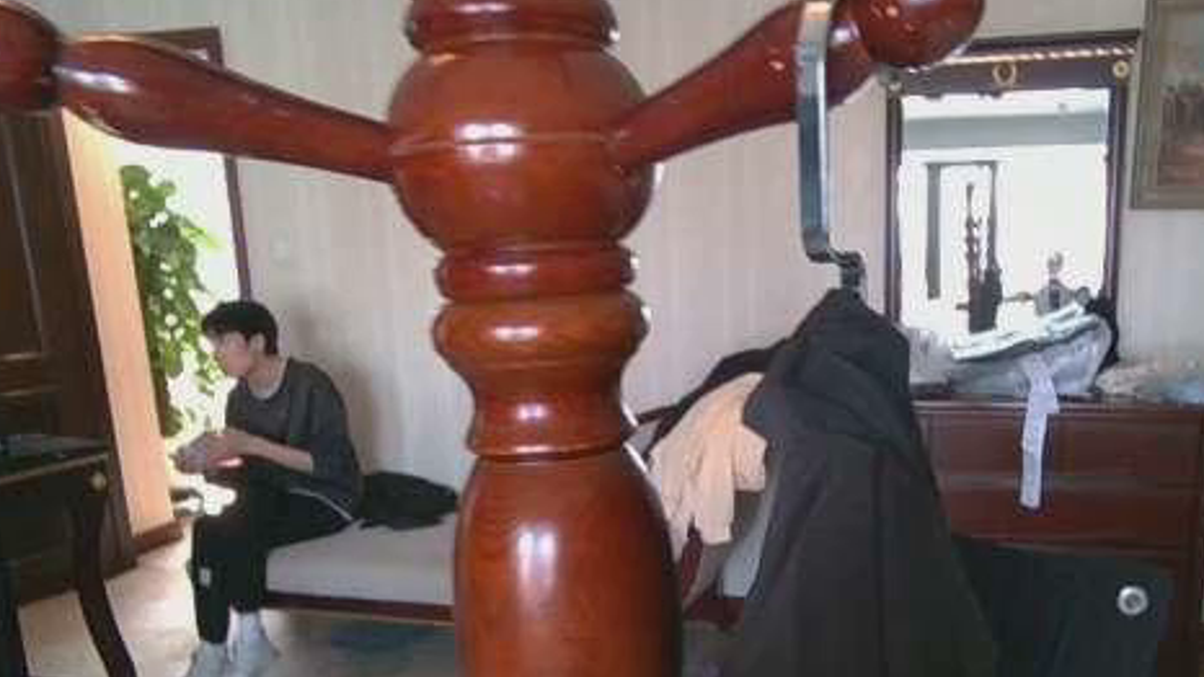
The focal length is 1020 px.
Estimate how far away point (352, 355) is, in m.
3.844
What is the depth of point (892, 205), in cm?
320.0
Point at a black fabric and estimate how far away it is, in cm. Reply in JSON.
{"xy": [396, 499], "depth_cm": 368.1}
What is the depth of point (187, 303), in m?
4.599
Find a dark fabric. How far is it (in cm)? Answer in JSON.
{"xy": [269, 515], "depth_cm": 321.5}
